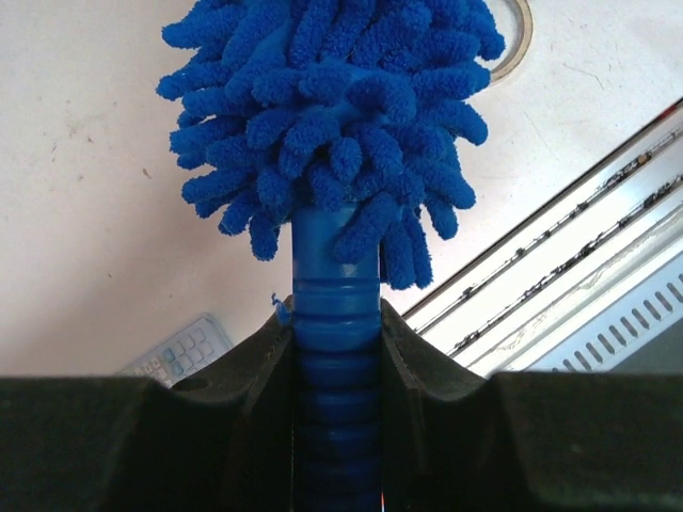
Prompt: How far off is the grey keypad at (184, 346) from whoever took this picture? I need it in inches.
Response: Roughly 13.8 inches from the viewpoint.

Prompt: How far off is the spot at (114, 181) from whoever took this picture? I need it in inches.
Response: Roughly 14.7 inches from the viewpoint.

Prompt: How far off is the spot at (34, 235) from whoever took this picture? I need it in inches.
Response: Roughly 15.0 inches from the viewpoint.

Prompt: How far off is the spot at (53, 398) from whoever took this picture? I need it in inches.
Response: Roughly 1.3 inches from the viewpoint.

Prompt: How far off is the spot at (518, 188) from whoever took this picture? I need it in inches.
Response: Roughly 13.3 inches from the viewpoint.

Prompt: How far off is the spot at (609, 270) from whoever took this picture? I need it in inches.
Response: Roughly 13.0 inches from the viewpoint.

